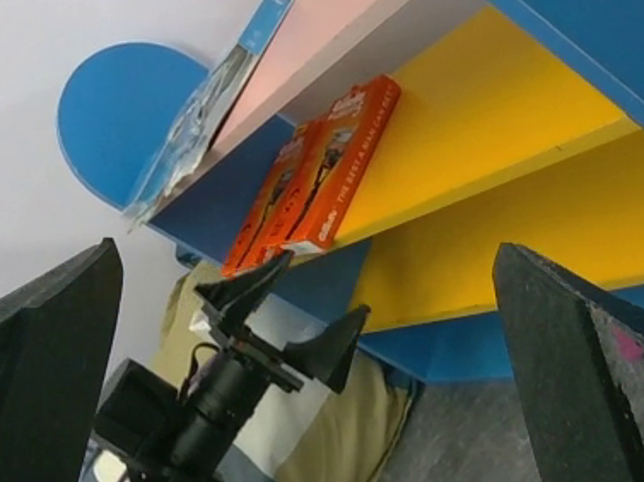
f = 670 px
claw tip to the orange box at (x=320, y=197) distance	438 mm
